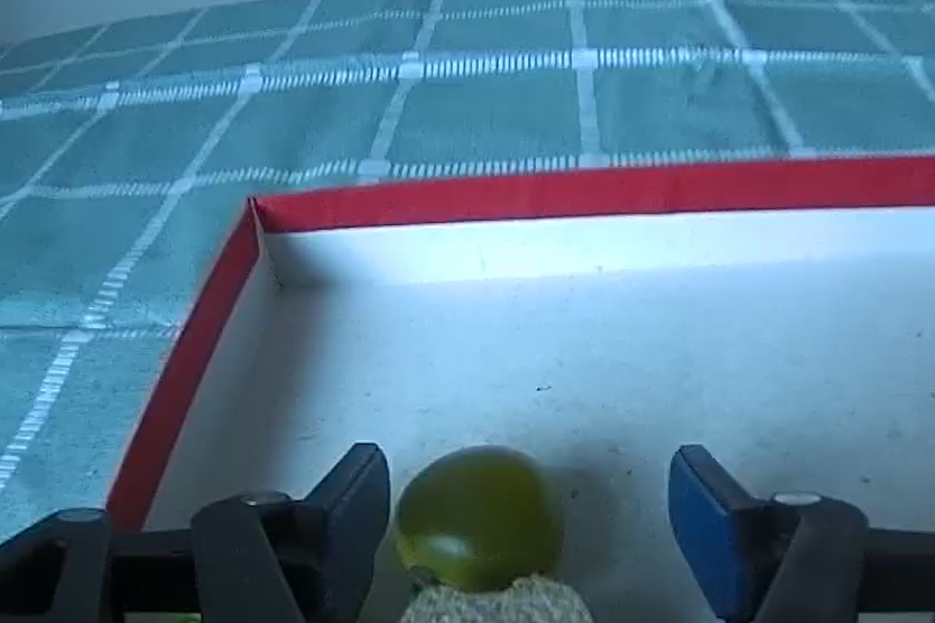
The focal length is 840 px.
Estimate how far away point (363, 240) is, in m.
0.265
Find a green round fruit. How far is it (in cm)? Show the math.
Location: (482, 517)
Endpoints: (397, 547), (553, 495)
Apparent size = sqrt((553 - 397)^2 + (547 - 495)^2) = 164 px
Physical size: about 3.2 cm
Depth = focal length * physical size / apparent size = 840 * 3.2 / 164 = 16.4 cm
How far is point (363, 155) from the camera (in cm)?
35.7
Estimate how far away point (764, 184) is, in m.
0.260
